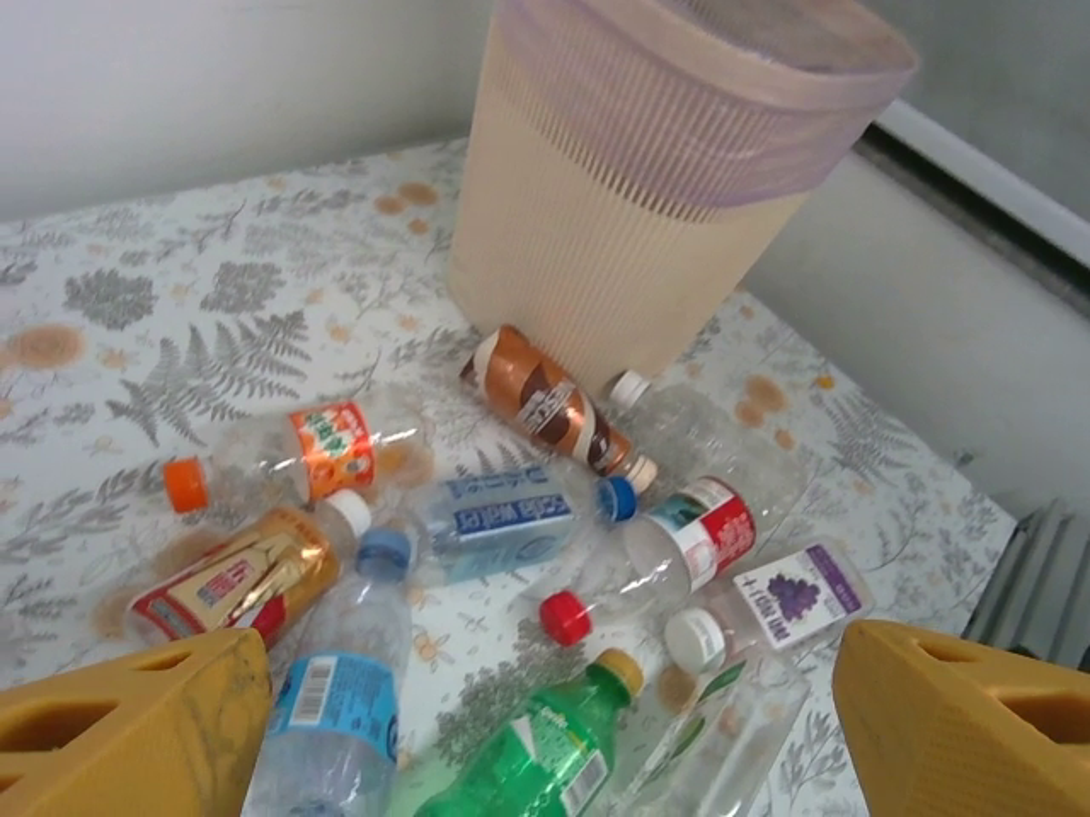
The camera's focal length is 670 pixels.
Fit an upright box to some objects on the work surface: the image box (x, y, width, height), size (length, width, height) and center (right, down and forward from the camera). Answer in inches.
1. bottle with purple label: [392, 458, 245, 128]; [6.2, 2.5, 2.3]; [-0.6, 2.9, 17.5] in
2. clear bottle red cap: [540, 591, 53, 56]; [1.1, 0.8, 1.4]; [0.4, 5.3, 16.5] in
3. clear bottle white cap: [664, 608, 67, 68]; [1.5, 0.9, 1.7]; [3.7, 6.0, 17.1] in

